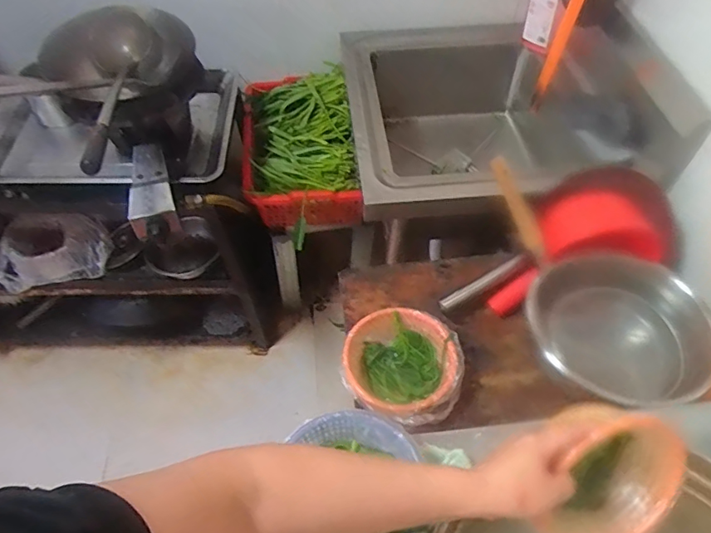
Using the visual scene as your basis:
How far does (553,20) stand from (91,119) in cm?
109.0

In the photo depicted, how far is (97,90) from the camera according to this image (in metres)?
1.11

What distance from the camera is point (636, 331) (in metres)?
0.85

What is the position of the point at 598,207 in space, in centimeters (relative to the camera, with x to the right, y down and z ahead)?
(39.5, -9.5, 83.6)

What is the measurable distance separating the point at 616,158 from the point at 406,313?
518 millimetres

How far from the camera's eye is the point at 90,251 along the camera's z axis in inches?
55.82

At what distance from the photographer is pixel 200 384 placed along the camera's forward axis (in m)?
1.77

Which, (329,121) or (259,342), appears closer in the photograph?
(329,121)

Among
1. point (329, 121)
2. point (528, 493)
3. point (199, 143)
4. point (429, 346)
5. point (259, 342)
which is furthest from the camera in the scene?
point (259, 342)

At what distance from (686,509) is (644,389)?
0.25 m

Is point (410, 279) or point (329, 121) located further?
point (329, 121)

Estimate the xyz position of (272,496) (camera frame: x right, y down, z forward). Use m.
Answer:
(-0.067, 0.183, 0.411)

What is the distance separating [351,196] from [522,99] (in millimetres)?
586

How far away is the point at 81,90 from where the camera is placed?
3.615 ft

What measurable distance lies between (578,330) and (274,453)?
65.3 centimetres

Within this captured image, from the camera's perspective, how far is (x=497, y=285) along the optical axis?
0.95 meters

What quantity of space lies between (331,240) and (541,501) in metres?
1.07

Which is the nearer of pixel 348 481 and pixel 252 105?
pixel 348 481

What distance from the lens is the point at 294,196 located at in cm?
124.2

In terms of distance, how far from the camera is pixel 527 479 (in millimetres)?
489

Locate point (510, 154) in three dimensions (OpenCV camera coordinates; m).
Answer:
(0.426, -0.309, 1.412)

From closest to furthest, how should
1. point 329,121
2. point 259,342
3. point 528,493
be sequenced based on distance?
1. point 528,493
2. point 329,121
3. point 259,342

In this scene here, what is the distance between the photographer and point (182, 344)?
1.78 m
